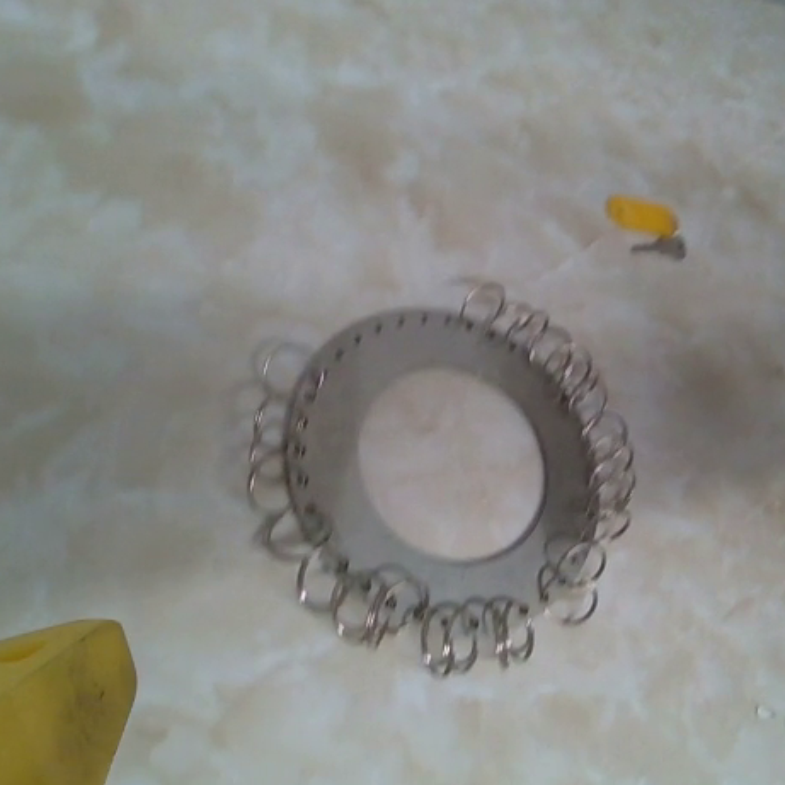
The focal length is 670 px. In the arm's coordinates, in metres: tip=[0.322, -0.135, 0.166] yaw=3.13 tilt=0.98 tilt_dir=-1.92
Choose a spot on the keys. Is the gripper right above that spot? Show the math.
Keys: at (646, 223)
Where the gripper would land: (254, 700)
Error right in the picture ≈ 0.185 m
Error up in the picture ≈ 0.259 m
Picture right, in the arm's axes = (cos(yaw), sin(yaw)) = (cos(3.13), sin(3.13)) = (-1.000, 0.012)
Picture up, in the arm's axes = (-sin(yaw), cos(yaw)) = (-0.012, -1.000)
Move = error right × picture right + error up × picture up = 0.185 × (-1.000, 0.012) + 0.259 × (-0.012, -1.000) = (-0.188, -0.257) m
New position = tip + move = (0.322, -0.135) + (-0.188, -0.257) = (0.134, -0.392) m
Distance to move = √((-0.188)² + (-0.257)²) = 0.318 m
Lined up (within 0.02 m)? 0.318 ≥ 0.02, so no
